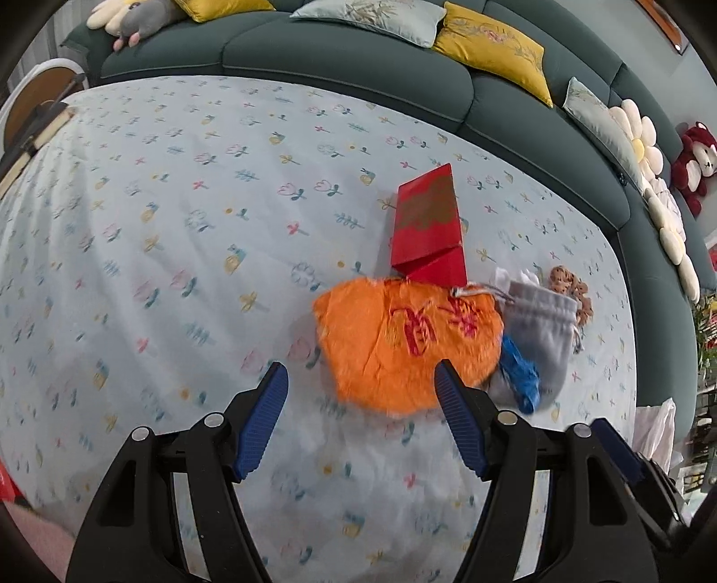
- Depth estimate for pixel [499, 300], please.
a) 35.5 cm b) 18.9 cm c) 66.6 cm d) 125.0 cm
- b
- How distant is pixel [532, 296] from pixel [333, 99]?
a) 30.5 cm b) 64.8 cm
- a
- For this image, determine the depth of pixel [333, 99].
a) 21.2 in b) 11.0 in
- b
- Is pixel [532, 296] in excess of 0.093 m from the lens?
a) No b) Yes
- b
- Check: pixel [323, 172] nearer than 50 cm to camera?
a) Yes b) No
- a
